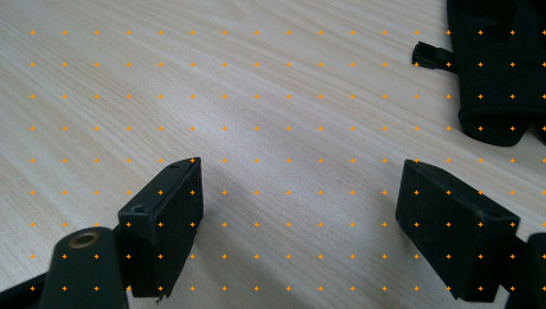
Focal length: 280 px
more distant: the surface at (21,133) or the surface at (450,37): surface at (450,37)
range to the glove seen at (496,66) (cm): 12.6
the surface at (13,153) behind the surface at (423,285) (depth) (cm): 2.5
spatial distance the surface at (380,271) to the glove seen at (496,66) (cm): 10.6
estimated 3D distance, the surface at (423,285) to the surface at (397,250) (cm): 1.3
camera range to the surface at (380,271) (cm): 9.8
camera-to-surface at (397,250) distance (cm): 10.1
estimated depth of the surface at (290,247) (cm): 10.2
